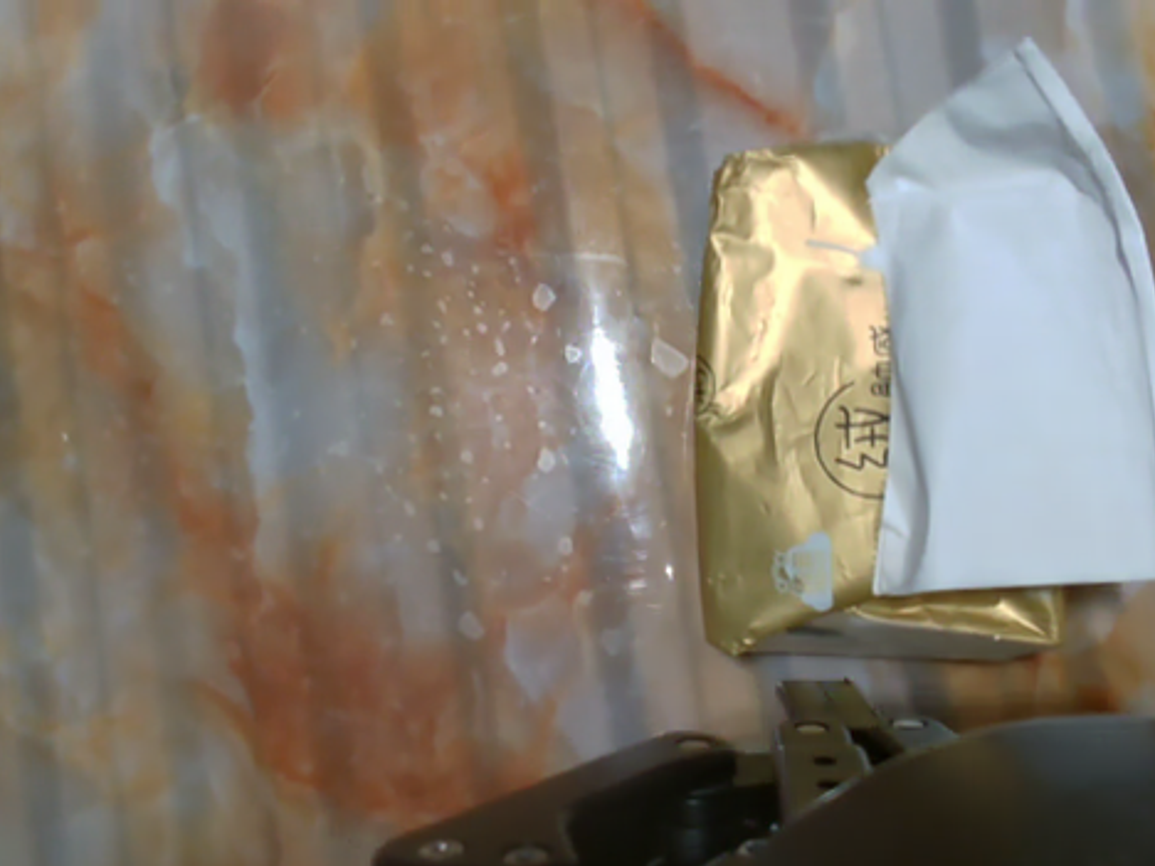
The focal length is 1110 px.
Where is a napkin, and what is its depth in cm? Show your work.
Location: (1037, 465)
Edges: (1002, 59), (1032, 583)
Apparent size = sqrt((1032 - 1002)^2 + (583 - 59)^2) = 525 px
Real size: about 12.3 cm
Depth = focal length * real size / apparent size = 1110 * 12.3 / 525 = 26.0 cm
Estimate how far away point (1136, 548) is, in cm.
26.2
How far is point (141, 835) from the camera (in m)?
0.343
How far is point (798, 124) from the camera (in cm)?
35.0
